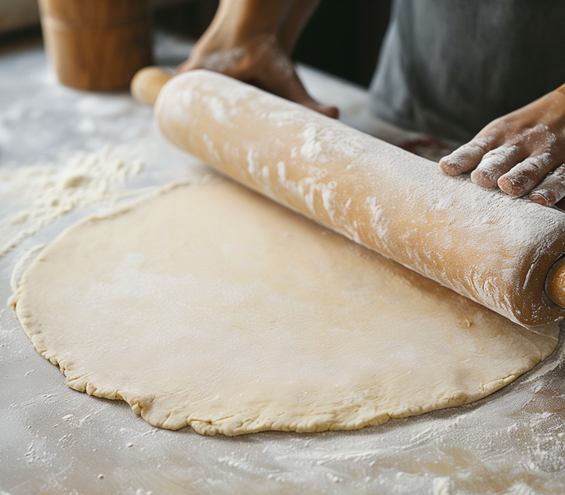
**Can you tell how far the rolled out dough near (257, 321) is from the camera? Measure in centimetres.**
56.8 cm

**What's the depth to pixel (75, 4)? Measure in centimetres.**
84.6 cm

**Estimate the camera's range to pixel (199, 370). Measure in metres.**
0.534 m

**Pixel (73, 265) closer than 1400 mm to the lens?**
yes

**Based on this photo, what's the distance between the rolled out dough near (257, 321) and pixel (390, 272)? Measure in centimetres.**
10.3 cm

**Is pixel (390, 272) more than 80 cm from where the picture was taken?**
no

